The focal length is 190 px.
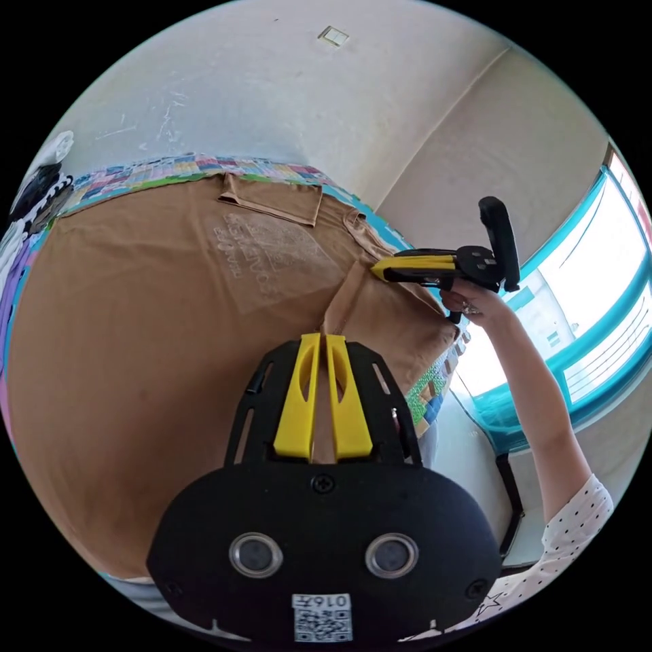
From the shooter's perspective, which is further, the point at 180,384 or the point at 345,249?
the point at 345,249

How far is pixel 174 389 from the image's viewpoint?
136 mm

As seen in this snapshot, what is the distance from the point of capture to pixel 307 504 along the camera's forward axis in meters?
0.040

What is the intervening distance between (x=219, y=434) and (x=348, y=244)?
1.292ft

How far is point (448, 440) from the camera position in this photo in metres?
1.207

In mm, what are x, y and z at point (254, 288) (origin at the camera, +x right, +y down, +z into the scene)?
(-92, -55, 227)

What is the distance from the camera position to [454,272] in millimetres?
190

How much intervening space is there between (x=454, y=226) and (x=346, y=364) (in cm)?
147.4

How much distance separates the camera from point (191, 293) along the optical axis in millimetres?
187

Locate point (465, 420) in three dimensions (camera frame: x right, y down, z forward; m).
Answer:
(1.300, 0.828, 1.403)

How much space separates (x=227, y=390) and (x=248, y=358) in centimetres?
3.8

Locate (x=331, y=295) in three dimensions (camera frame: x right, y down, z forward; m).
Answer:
(0.006, -0.055, 0.282)

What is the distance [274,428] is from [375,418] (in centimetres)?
4.0

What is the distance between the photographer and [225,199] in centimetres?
30.9

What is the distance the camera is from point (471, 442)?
1.308 m

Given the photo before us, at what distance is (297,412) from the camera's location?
7.3 centimetres

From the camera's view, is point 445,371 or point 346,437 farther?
point 445,371

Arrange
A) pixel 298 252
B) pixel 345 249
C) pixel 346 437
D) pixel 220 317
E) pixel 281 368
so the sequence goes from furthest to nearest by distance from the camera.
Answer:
pixel 345 249 → pixel 298 252 → pixel 220 317 → pixel 281 368 → pixel 346 437

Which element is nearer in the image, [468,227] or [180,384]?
[180,384]

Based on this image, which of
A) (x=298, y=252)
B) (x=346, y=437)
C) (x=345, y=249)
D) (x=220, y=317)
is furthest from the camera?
(x=345, y=249)

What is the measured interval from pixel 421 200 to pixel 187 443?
1.655 meters

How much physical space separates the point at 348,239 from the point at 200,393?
397 mm

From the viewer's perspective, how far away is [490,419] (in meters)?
1.437
